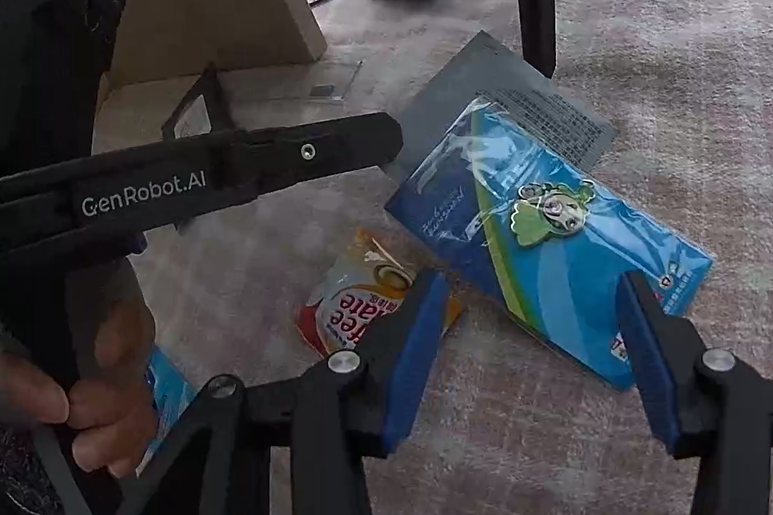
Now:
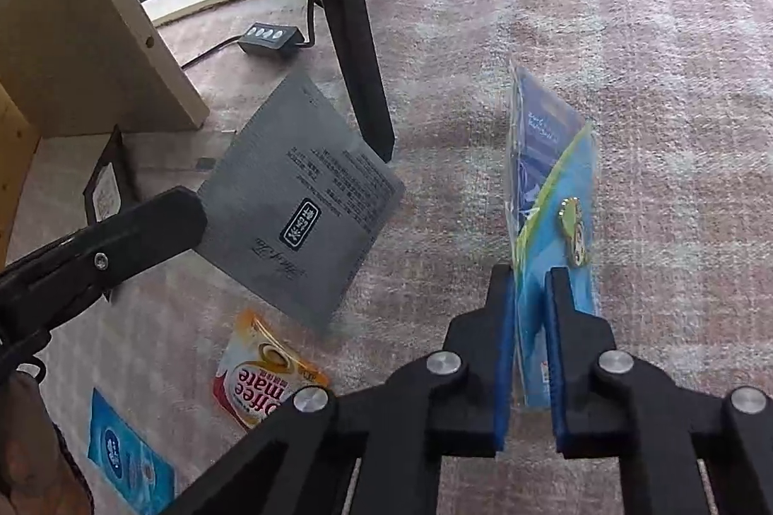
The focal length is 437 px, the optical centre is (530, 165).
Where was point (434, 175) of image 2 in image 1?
[597, 101]
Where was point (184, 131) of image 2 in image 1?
[297, 63]
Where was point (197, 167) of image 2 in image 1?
[312, 94]
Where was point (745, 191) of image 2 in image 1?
out of view
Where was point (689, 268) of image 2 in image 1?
out of view
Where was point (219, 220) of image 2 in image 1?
moved
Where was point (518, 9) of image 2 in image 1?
out of view
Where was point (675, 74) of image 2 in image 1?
out of view
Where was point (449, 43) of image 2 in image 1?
out of view
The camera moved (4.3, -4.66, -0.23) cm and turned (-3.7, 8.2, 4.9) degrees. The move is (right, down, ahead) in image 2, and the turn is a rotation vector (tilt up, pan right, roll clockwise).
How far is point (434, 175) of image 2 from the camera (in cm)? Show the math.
Same point in image 1: (597, 101)
Lens distortion: small
With the camera's turn undone = (597, 101) rotated by (3.7, -8.2, -4.9) degrees = (528, 70)
Disparity in y = 70 - 175 = -105 px
Pixels from centre = 70 - 165 = -95 px
Depth = (focal length × move down - pixels from centre × move ahead) / disparity = (437 × (-4.66) - (-95) × (-0.23)) / (-105) = (-2036.42 - 21.85) / (-105) = -2058.27 / (-105) = 19.6 cm
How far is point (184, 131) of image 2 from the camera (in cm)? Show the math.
Same point in image 1: (297, 63)
Lens distortion: too large to triangulate
Depth by eye ≈ 24.3 cm
